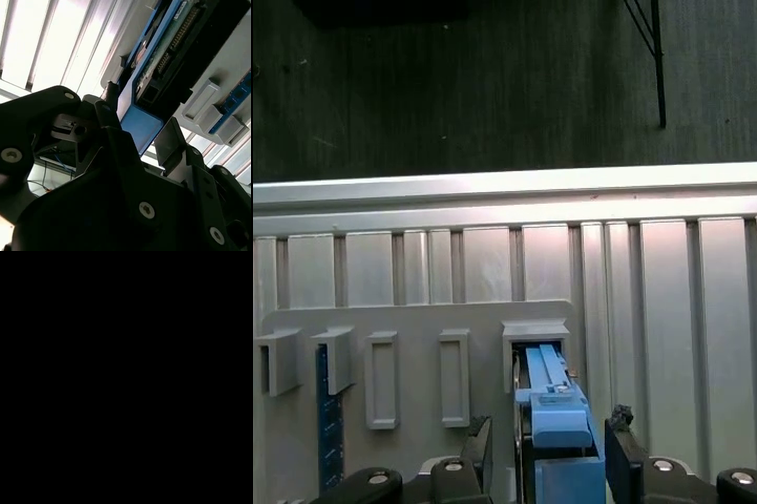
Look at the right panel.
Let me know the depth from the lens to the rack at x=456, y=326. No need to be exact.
~27 cm.
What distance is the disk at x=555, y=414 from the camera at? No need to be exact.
~12 cm.
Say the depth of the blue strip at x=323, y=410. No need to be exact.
~25 cm.
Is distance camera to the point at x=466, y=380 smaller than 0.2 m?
No.
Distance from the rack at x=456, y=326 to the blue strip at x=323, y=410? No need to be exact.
~9 cm.
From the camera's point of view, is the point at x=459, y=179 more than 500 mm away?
No.
